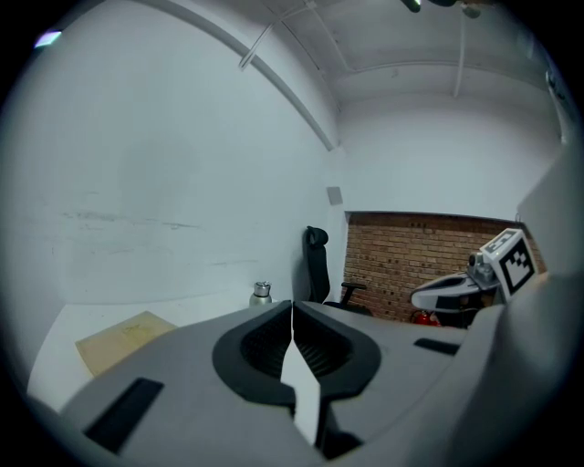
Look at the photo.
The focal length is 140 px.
what's the real distance pixel 267,233 to pixel 294,284
Give it in mm. Tell me briefly. -> 515 mm
Give me the range from the camera to the cup at 262,293. Give it in mm. Answer in a sentence. -> The cup at 262,293 sits about 417 mm away.
Find the distance between pixel 267,233 and the camera. Give it in mm. Tell me briefly. -> 818 mm or so.
depth from camera for pixel 361,298
Give it in mm. Tell me briefly. -> Close to 1516 mm.
Please report the distance between the lens and pixel 180,275. Give it in mm. Answer in a sentence. -> It's 438 mm away.
How far does pixel 368,237 lie from the point of view of this shot? Give it in mm. Tell me briefly. -> Roughly 1541 mm from the viewpoint.
Tell me how far into the scene pixel 294,284 sits, measured from the camera. Give it in mm. Tell me briefly. -> 1083 mm or so.
How far back from the lens is pixel 358,158? Give it in mm. Tell me briefly. -> 1465 mm.
